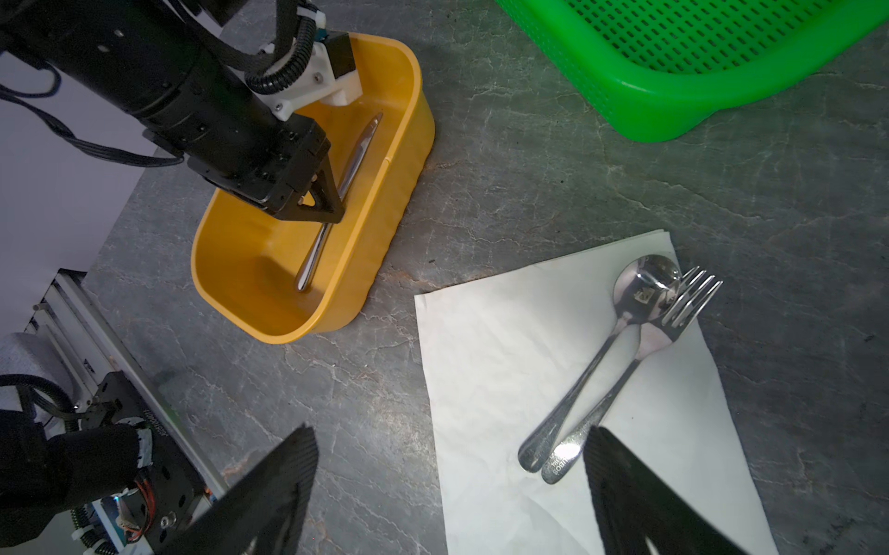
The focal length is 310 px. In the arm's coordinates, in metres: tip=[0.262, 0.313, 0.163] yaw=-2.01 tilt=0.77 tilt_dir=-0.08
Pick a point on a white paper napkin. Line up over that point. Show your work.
White paper napkin: at (514, 332)
Where the gripper would land: (510, 389)
Error right in the picture ~ 0.005 m
Error up in the picture ~ 0.039 m
Picture right, in the arm's axes = (cos(yaw), sin(yaw)) = (cos(-2.01), sin(-2.01)) = (-0.425, -0.905)
Picture up, in the arm's axes = (-sin(yaw), cos(yaw)) = (0.905, -0.425)
Move = error right * picture right + error up * picture up = 0.005 * (-0.425, -0.905) + 0.039 * (0.905, -0.425) = (0.033, -0.021) m
New position = tip + move = (0.262, 0.313) + (0.033, -0.021) = (0.295, 0.292) m
Distance to move = sqrt(0.033**2 + (-0.021)**2) = 0.039 m
Already lined up (within 0.02 m)? 0.039 >= 0.02, so no
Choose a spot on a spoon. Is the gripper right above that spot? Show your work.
Spoon: at (646, 284)
Where the gripper would land: (510, 389)
Error right in the picture ~ 0.095 m
Error up in the picture ~ 0.067 m
Picture right, in the arm's axes = (cos(yaw), sin(yaw)) = (cos(-2.01), sin(-2.01)) = (-0.425, -0.905)
Picture up, in the arm's axes = (-sin(yaw), cos(yaw)) = (0.905, -0.425)
Move = error right * picture right + error up * picture up = 0.095 * (-0.425, -0.905) + 0.067 * (0.905, -0.425) = (0.020, -0.114) m
New position = tip + move = (0.262, 0.313) + (0.020, -0.114) = (0.282, 0.199) m
Distance to move = sqrt(0.020**2 + (-0.114)**2) = 0.116 m
Lined up (within 0.02 m)? 0.116 >= 0.02, so no
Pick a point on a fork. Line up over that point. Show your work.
Fork: at (659, 332)
Where the gripper would land: (510, 389)
Error right in the picture ~ 0.100 m
Error up in the picture ~ 0.037 m
Picture right, in the arm's axes = (cos(yaw), sin(yaw)) = (cos(-2.01), sin(-2.01)) = (-0.425, -0.905)
Picture up, in the arm's axes = (-sin(yaw), cos(yaw)) = (0.905, -0.425)
Move = error right * picture right + error up * picture up = 0.100 * (-0.425, -0.905) + 0.037 * (0.905, -0.425) = (-0.009, -0.106) m
New position = tip + move = (0.262, 0.313) + (-0.009, -0.106) = (0.253, 0.207) m
Distance to move = sqrt((-0.009)**2 + (-0.106)**2) = 0.106 m
Already lined up (within 0.02 m)? 0.106 >= 0.02, so no
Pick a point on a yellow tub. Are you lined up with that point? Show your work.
Yellow tub: at (248, 251)
Where the gripper would land: (510, 389)
Error right in the picture ~ -0.258 m
Error up in the picture ~ 0.119 m
Picture right, in the arm's axes = (cos(yaw), sin(yaw)) = (cos(-2.01), sin(-2.01)) = (-0.425, -0.905)
Picture up, in the arm's axes = (-sin(yaw), cos(yaw)) = (0.905, -0.425)
Move = error right * picture right + error up * picture up = -0.258 * (-0.425, -0.905) + 0.119 * (0.905, -0.425) = (0.217, 0.183) m
New position = tip + move = (0.262, 0.313) + (0.217, 0.183) = (0.479, 0.496) m
Distance to move = sqrt(0.217**2 + 0.183**2) = 0.284 m
Lined up (within 0.02 m)? 0.284 >= 0.02, so no
